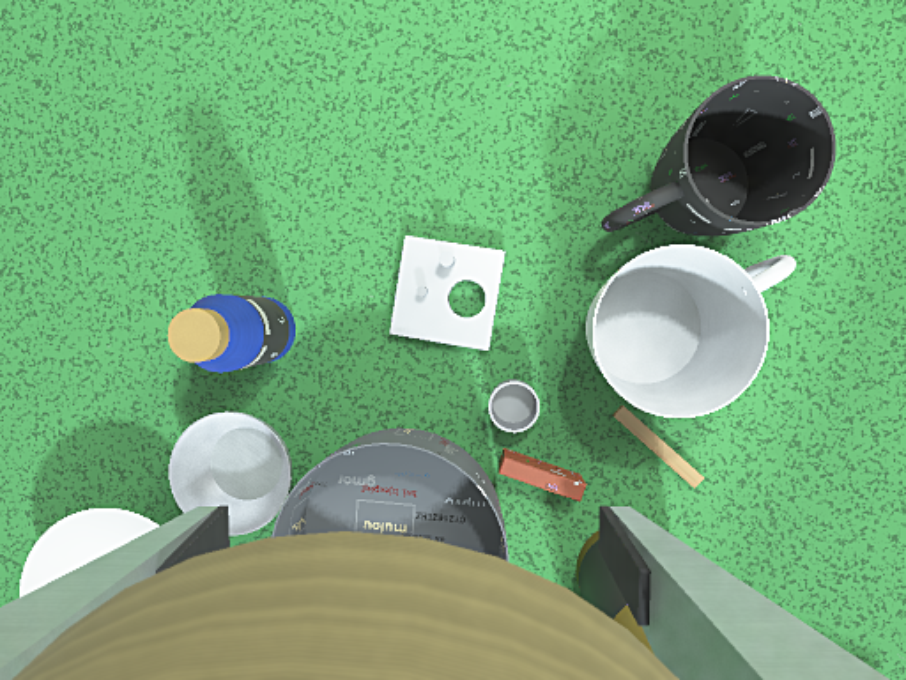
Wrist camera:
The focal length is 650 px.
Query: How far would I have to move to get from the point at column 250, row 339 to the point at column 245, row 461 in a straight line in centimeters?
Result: approx. 12 centimeters
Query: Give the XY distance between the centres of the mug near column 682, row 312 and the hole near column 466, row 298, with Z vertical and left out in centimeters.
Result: approx. 12 centimeters
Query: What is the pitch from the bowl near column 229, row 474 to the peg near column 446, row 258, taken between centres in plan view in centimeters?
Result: approx. 21 centimeters
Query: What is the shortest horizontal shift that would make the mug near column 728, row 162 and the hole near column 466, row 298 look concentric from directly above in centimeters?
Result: approx. 18 centimeters
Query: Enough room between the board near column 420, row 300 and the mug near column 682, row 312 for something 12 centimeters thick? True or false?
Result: false
